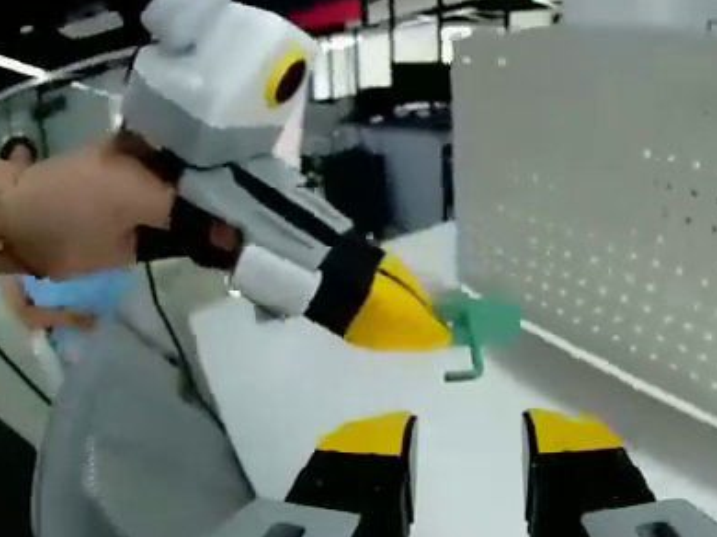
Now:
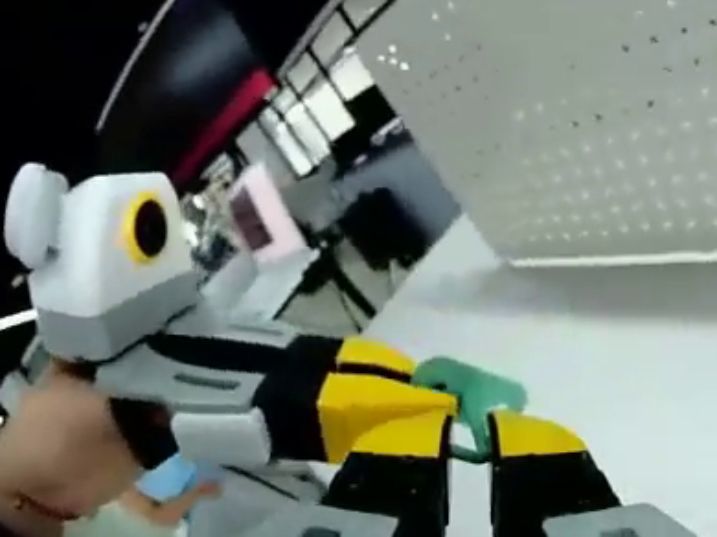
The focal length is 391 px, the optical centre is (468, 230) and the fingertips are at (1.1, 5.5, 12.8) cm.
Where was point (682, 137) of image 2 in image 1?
[669, 278]
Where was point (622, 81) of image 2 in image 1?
[648, 208]
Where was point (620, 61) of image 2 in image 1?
[650, 191]
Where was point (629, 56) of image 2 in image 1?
[666, 192]
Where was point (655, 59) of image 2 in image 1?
[682, 207]
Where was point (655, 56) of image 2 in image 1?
[684, 204]
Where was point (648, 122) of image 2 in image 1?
[648, 250]
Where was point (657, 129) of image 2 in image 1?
[652, 260]
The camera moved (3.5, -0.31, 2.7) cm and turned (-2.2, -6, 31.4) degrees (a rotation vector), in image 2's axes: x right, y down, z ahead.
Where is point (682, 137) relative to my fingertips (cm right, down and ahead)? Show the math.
Same point in image 1: (669, 278)
Lens distortion: too large to triangulate
Depth by eye ≈ 28.8 cm
Right of the camera ≈ 18.1 cm
Down from the camera ≈ -7.9 cm
Offset = (right, down, depth) - fingertips = (18.1, -7.9, 28.8) - (1.1, 5.5, 12.8) = (17.0, -13.4, 16.0) cm
Between the fingers? no
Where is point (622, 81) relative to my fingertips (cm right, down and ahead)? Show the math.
Same point in image 1: (648, 208)
Lens distortion: too large to triangulate
Depth by eye ≈ 28.8 cm
Right of the camera ≈ 12.7 cm
Down from the camera ≈ -12.3 cm
Offset = (right, down, depth) - fingertips = (12.7, -12.3, 28.8) - (1.1, 5.5, 12.8) = (11.6, -17.8, 16.0) cm
Between the fingers? no
